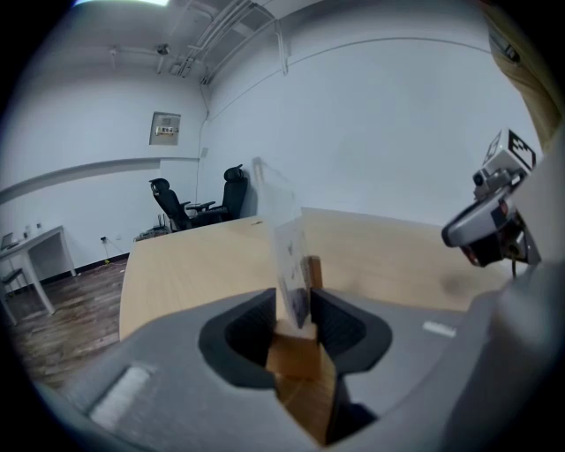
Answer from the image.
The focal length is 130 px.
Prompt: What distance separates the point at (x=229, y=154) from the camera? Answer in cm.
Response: 146.3 centimetres.

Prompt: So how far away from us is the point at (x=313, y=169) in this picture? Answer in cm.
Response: 92.0 centimetres.

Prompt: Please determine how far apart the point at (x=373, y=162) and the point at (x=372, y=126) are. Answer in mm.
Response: 235 millimetres.

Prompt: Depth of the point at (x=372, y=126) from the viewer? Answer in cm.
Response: 62.5 centimetres.

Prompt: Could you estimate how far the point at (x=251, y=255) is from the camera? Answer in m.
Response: 0.277 metres.

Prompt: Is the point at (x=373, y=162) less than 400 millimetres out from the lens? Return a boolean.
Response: False

